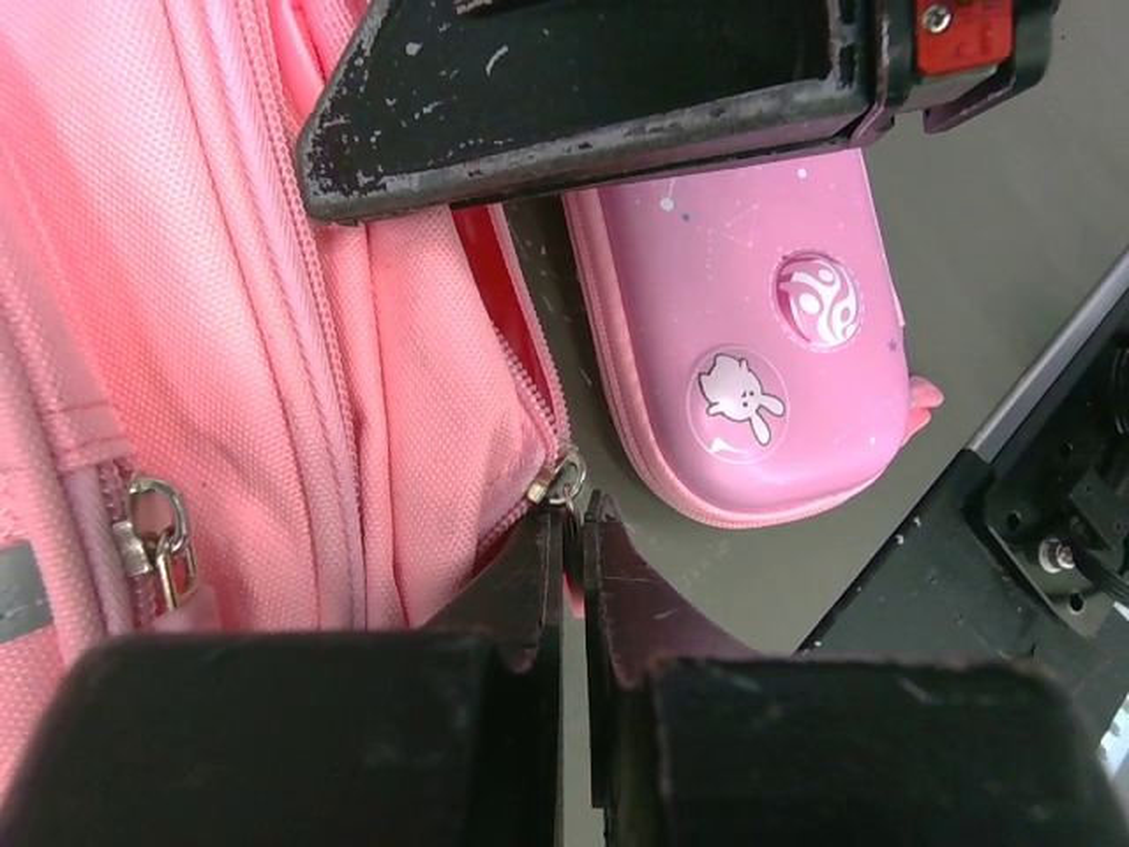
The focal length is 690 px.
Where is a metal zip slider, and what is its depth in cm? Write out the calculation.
Pixel: (147, 554)
Edges: (135, 477), (174, 607)
Apparent span = sqrt((174 - 135)^2 + (607 - 477)^2) = 136 px
Actual span: about 2.1 cm
Distance from the camera = focal length * actual span / apparent span = 690 * 2.1 / 136 = 10.7 cm
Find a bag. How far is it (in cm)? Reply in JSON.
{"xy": [762, 392], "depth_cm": 18.8}
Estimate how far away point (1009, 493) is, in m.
0.254
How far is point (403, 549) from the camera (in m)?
0.122
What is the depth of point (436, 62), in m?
0.100
